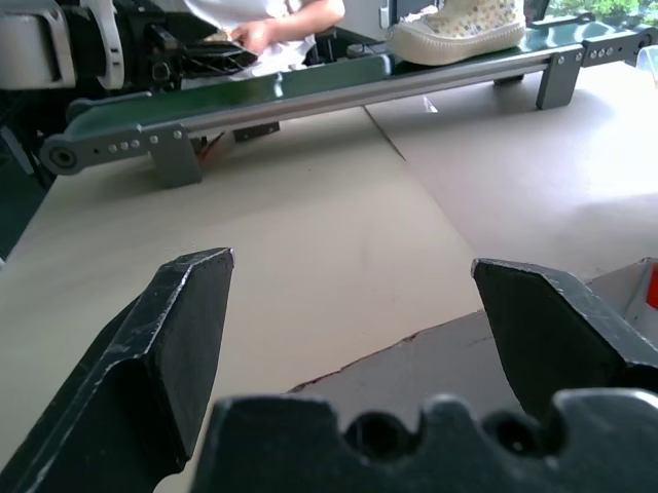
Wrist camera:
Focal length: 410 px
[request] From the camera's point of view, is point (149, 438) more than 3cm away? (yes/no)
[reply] Yes.
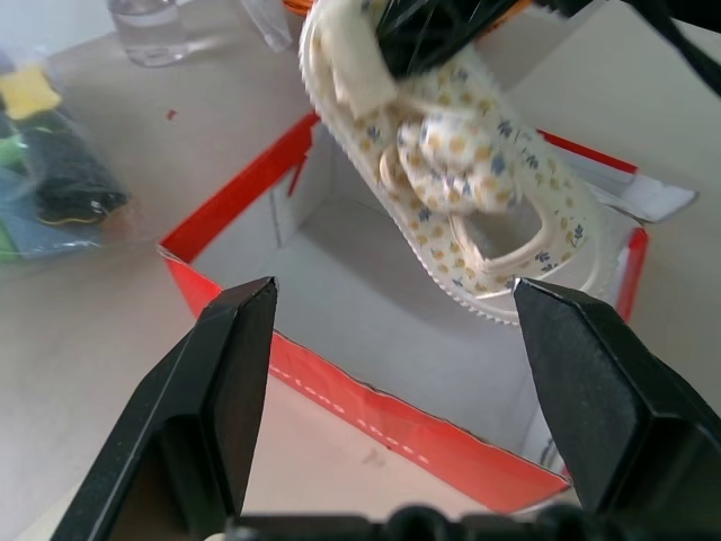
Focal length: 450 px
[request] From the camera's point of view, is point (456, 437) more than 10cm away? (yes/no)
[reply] Yes.
